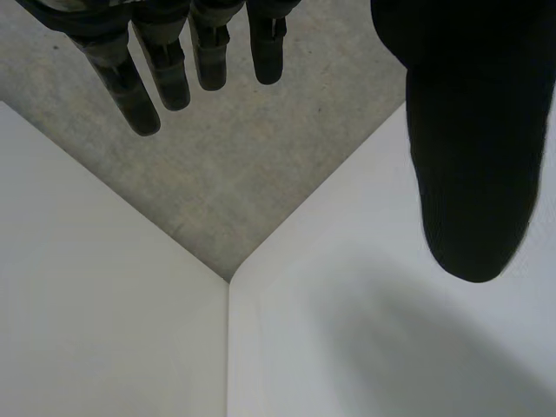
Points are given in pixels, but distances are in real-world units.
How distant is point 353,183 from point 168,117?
33.3 centimetres

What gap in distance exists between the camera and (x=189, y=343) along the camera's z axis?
0.432 meters

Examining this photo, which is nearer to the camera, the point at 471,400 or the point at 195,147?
the point at 471,400

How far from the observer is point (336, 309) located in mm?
377

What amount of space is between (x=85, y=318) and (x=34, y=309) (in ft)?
0.158

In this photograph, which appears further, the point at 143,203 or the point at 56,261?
the point at 143,203

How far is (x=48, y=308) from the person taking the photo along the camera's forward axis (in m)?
0.318

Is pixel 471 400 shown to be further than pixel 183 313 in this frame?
No

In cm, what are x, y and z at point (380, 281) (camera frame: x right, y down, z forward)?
(10.8, 7.5, 36.0)

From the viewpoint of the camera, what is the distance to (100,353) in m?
0.323

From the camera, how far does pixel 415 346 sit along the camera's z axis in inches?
10.83

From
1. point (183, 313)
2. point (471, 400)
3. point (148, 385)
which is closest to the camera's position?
point (471, 400)

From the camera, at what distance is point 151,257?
20.70 inches

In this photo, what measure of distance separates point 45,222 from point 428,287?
43.4 centimetres

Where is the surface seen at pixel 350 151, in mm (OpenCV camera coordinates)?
(134, -112, 639)

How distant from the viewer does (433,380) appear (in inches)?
9.68

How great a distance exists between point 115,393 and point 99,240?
0.225 m

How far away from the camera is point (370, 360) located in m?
0.296

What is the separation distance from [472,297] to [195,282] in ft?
1.382

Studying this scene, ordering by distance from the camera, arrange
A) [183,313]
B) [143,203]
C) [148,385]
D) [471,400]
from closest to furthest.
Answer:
1. [471,400]
2. [148,385]
3. [183,313]
4. [143,203]

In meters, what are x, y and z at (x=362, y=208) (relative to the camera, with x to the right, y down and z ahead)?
(0.123, -0.005, 0.499)

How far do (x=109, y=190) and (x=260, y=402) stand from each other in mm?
432

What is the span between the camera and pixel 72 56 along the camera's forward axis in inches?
21.08
